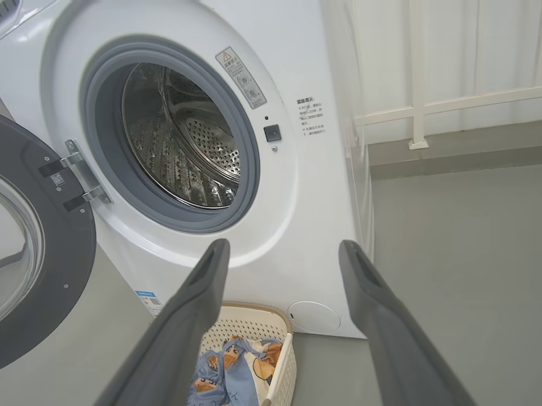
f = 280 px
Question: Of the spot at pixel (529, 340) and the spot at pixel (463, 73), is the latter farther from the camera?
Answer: Yes

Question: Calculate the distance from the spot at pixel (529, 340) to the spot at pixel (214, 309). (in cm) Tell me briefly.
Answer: Close to 66.1 centimeters.

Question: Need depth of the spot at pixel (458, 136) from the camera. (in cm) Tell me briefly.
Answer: Somewhere near 115.3 centimeters.

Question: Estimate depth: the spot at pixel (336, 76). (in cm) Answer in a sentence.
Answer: It's roughly 33.8 centimeters from the lens.

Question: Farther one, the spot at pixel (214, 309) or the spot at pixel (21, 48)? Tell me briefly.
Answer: Farther: the spot at pixel (21, 48)

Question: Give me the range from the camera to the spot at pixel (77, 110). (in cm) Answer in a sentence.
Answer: Its depth is about 50.1 centimeters.

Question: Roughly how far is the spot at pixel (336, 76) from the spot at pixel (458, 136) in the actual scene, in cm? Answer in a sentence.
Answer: I get 107.9 centimeters.

